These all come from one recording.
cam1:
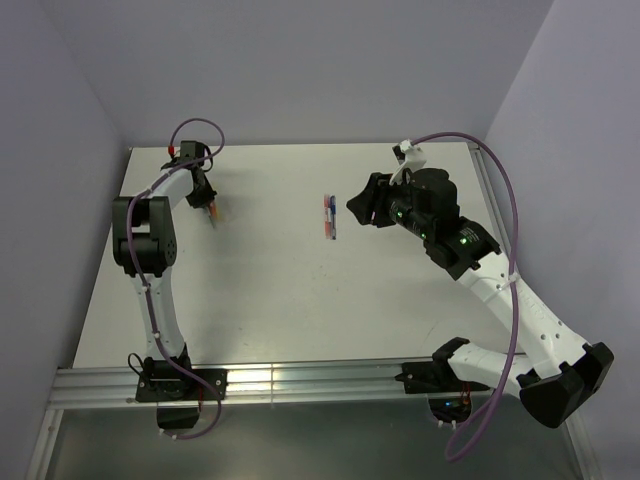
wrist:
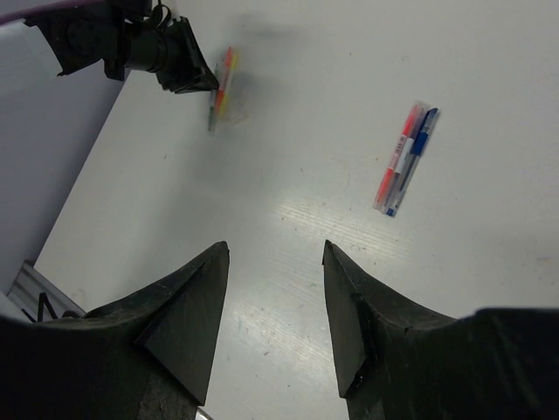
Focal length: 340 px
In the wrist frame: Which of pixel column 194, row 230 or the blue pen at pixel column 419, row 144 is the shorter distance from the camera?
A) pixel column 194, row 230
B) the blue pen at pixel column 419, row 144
B) the blue pen at pixel column 419, row 144
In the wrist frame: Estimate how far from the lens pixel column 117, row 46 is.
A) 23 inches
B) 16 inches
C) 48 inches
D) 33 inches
B) 16 inches
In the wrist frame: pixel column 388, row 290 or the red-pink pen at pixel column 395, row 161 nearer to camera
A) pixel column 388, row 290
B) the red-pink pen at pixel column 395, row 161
A) pixel column 388, row 290
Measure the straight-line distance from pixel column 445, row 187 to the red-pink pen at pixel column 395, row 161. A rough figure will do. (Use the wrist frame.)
3 inches
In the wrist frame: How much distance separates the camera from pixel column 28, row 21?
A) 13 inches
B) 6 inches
A) 13 inches
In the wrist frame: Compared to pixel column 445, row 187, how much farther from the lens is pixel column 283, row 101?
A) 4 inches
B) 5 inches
B) 5 inches
